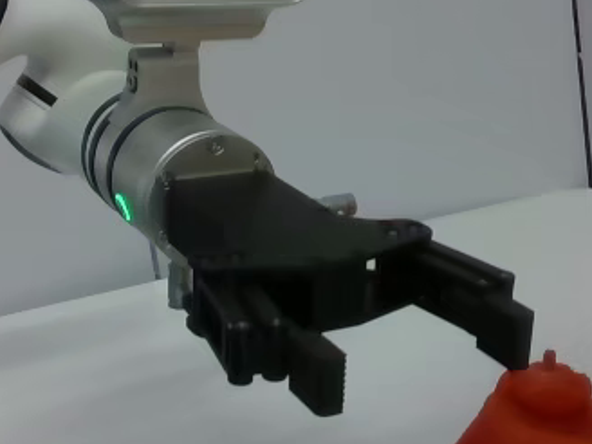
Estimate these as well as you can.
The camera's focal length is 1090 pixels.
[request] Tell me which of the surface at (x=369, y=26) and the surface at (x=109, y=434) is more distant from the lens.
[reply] the surface at (x=369, y=26)
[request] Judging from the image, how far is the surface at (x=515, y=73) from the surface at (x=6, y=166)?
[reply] 16.9 inches
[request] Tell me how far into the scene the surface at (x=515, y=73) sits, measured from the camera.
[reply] 36.8 inches
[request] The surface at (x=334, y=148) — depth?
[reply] 35.5 inches
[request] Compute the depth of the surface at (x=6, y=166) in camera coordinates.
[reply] 32.4 inches
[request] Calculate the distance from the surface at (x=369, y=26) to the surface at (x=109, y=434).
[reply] 16.6 inches
